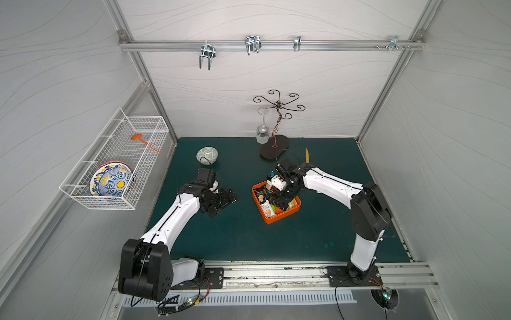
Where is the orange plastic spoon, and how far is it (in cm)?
(136, 137), 79.7 cm
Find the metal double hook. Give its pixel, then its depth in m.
(207, 50), 0.799 m
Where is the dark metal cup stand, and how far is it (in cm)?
(276, 144), 116.6 cm
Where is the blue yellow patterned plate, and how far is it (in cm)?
(111, 179), 63.1 cm
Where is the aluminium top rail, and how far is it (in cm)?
(124, 46), 79.1 cm
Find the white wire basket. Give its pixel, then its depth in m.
(114, 172), 0.634 m
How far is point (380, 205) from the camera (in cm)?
50.8
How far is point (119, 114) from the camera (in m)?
0.773
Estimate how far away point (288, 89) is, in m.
1.016
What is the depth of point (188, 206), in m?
0.544
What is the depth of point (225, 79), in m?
0.969
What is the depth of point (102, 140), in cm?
67.9
